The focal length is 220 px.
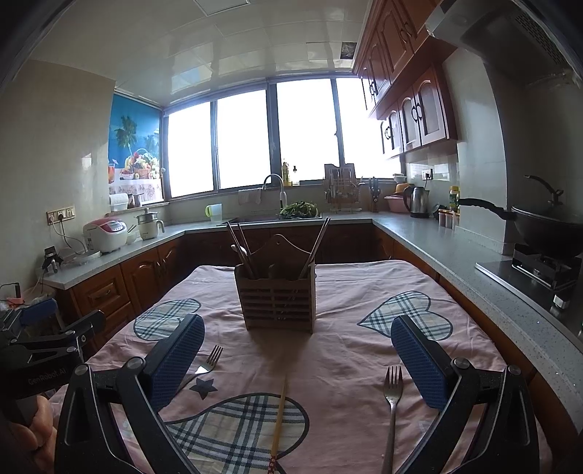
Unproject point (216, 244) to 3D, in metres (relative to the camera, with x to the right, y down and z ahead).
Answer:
(-0.598, -0.041, 1.614)

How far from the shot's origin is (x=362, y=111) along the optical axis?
191.3 centimetres

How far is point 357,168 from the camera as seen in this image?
6.748ft

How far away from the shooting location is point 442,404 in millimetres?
52

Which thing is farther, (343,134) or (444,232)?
(343,134)

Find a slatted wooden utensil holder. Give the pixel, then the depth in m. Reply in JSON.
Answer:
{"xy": [279, 299], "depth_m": 0.414}

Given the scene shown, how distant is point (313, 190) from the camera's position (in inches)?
77.61

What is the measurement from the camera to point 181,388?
0.269 m

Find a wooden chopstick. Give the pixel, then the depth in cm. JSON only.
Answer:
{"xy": [279, 423], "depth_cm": 22.1}

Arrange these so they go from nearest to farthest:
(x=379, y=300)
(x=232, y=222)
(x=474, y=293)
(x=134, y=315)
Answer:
(x=474, y=293)
(x=379, y=300)
(x=134, y=315)
(x=232, y=222)

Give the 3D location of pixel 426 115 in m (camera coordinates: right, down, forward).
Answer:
(0.716, -0.740, 0.918)

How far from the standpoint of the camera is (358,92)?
6.100 feet

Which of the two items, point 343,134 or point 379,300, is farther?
point 343,134

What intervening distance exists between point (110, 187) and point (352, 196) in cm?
213.3

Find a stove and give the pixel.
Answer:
(542, 271)

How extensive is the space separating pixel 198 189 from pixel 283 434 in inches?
98.78

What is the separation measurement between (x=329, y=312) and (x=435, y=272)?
15.46 inches

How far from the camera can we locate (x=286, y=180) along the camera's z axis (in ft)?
6.500

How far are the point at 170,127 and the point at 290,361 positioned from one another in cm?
286.1

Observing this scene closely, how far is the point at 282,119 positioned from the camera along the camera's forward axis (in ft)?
6.648
